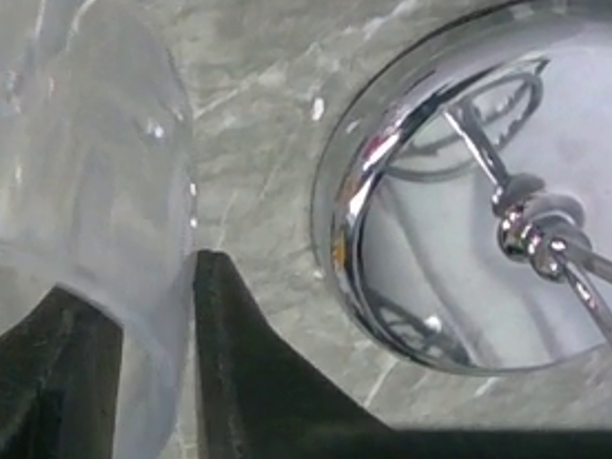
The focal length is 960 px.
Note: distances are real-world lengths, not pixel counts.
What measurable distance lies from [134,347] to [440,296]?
0.232 meters

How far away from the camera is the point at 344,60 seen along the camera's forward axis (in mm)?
310

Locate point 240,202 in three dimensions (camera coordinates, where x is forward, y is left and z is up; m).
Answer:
(0.333, 0.023, 0.009)

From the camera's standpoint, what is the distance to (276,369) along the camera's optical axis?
0.095m

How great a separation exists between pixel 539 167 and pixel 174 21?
13.3cm

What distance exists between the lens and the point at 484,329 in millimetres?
365

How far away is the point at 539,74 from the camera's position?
0.306 m

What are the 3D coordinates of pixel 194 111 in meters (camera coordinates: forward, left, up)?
(0.308, 0.037, 0.038)

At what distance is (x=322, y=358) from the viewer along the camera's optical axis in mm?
382

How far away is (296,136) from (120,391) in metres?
0.199

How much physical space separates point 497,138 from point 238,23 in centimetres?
9.4

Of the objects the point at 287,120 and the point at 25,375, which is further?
the point at 287,120

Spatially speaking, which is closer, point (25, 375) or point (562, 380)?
point (25, 375)

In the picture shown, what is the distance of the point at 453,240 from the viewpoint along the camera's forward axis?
0.344 meters

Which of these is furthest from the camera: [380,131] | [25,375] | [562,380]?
[562,380]

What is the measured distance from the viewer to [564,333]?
376mm

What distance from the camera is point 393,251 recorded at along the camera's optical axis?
0.338 meters

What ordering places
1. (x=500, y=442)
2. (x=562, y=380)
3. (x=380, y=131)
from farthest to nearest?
1. (x=562, y=380)
2. (x=380, y=131)
3. (x=500, y=442)

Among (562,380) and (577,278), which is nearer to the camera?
(577,278)

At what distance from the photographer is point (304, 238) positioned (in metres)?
0.348

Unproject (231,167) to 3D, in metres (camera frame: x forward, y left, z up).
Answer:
(0.323, 0.026, 0.021)

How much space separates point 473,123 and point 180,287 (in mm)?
194

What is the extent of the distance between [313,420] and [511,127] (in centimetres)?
25.0
